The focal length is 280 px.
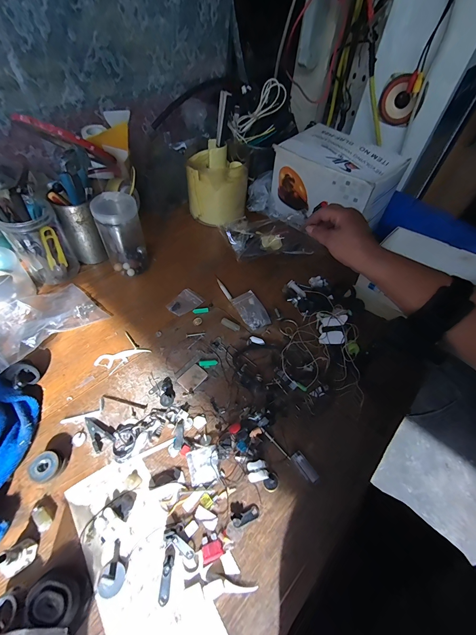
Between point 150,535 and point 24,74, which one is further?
point 24,74

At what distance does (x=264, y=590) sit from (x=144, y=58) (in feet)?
2.696

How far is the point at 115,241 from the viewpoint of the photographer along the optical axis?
43.9 cm

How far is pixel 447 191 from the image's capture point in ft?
4.293

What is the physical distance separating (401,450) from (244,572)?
3.357 ft

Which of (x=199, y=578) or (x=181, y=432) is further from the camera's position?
(x=181, y=432)

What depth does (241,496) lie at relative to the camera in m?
0.294

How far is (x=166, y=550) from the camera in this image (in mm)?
265

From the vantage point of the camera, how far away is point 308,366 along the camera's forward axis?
39.1cm

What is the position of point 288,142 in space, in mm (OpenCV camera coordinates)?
(95, -326, 516)

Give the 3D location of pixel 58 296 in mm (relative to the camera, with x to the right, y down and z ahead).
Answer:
(-280, -32, 432)

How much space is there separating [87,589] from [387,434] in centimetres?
34.0

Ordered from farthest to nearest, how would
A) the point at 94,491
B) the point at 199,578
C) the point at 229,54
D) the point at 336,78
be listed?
1. the point at 229,54
2. the point at 336,78
3. the point at 94,491
4. the point at 199,578

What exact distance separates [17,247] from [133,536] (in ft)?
1.348

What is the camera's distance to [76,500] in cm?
28.6

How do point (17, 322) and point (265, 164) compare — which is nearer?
point (17, 322)

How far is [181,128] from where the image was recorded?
0.656 m

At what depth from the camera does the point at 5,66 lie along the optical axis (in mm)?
407

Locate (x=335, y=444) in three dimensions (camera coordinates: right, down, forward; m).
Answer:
(0.117, 0.152, 0.332)

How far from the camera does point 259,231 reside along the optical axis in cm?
54.5

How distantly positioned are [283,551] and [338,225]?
0.372 metres

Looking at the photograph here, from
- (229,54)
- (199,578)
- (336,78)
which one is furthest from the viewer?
(229,54)

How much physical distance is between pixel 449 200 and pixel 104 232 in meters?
1.606
